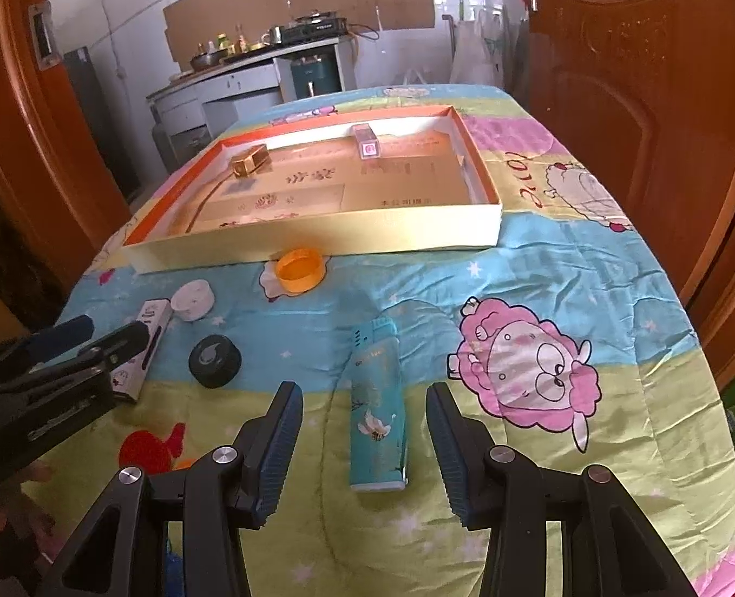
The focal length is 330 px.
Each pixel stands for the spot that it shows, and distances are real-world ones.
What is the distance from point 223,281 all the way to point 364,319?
11.1 centimetres

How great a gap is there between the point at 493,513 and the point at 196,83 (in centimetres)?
207.4

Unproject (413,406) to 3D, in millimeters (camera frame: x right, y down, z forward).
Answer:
(21, 48, 142)

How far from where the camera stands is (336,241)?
213mm

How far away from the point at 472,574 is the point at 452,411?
7.1cm

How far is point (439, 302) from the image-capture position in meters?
0.18

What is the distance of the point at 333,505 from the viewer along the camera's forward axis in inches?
4.60

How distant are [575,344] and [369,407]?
0.11 meters

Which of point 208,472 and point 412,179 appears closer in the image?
point 208,472

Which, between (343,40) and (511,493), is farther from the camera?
(343,40)

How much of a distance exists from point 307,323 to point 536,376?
0.12m

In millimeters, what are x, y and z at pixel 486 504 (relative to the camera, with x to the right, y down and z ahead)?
(27, 47, 62)

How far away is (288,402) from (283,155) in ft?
1.10

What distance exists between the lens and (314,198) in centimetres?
27.2

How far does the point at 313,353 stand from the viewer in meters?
0.17

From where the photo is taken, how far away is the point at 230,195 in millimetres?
302

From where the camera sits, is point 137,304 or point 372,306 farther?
point 137,304

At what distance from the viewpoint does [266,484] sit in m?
0.07

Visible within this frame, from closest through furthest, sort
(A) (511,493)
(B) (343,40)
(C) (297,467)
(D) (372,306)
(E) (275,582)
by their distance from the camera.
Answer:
(A) (511,493), (E) (275,582), (C) (297,467), (D) (372,306), (B) (343,40)

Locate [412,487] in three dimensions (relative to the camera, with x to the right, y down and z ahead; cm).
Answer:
(1.8, 7.5, 11.7)

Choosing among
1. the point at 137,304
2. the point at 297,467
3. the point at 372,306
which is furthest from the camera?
the point at 137,304

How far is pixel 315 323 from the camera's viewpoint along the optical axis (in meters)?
0.18

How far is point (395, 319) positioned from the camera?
0.583 ft
